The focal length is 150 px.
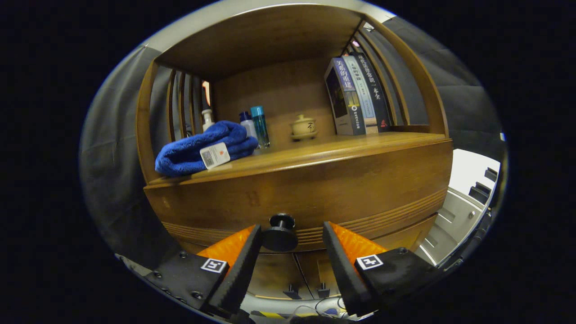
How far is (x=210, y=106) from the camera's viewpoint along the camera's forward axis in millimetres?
460

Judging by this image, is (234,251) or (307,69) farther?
(307,69)

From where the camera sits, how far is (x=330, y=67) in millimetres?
306

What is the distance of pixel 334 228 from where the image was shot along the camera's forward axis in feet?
0.418

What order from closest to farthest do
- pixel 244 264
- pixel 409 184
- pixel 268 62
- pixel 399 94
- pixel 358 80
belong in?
pixel 244 264
pixel 409 184
pixel 399 94
pixel 358 80
pixel 268 62

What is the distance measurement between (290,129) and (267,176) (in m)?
0.380

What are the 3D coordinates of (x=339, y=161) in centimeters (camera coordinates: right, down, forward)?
(5.0, -0.8, 15.3)

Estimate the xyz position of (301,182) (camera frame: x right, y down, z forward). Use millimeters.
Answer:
(11, 18, 162)

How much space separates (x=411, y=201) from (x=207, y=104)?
25.85 inches

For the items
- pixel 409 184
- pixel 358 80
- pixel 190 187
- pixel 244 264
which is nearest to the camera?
pixel 244 264

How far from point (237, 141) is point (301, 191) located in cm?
16.6

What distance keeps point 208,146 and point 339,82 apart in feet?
1.102

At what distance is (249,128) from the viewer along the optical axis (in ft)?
1.390

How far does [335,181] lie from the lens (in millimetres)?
159

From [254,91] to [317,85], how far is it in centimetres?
23.5

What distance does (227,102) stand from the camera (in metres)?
0.492

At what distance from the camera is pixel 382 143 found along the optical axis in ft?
0.489

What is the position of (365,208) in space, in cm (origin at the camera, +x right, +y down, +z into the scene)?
(9.1, 5.8, 16.2)

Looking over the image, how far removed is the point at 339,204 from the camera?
0.538 feet

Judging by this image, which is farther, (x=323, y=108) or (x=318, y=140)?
(x=323, y=108)

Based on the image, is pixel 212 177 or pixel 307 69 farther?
pixel 307 69

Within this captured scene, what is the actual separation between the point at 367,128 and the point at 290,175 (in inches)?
10.18

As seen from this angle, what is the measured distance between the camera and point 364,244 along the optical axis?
90 millimetres
